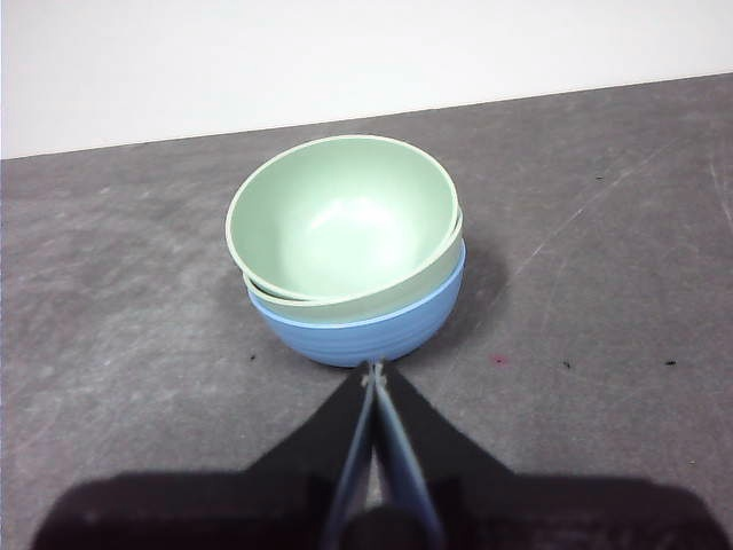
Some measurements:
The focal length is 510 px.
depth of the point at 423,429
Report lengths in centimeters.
9.3 cm.
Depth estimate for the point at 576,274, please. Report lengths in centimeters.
36.0 cm.
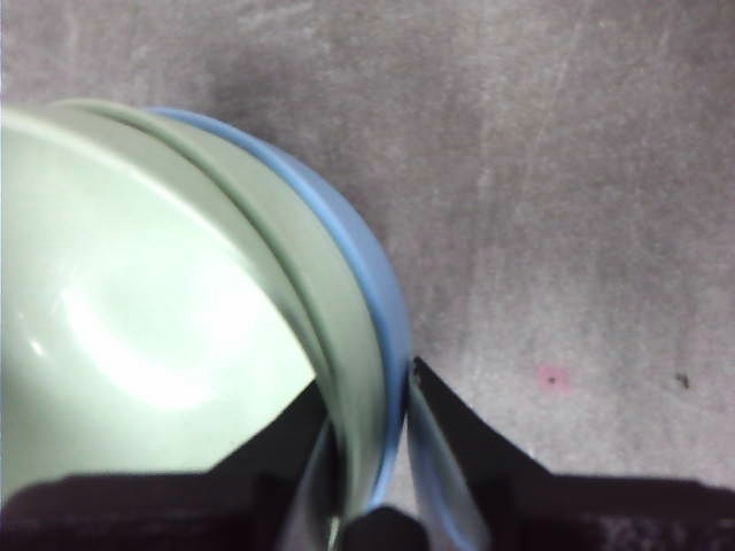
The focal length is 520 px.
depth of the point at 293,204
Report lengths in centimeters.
11.6 cm.
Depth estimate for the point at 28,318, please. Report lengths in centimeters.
15.3 cm.
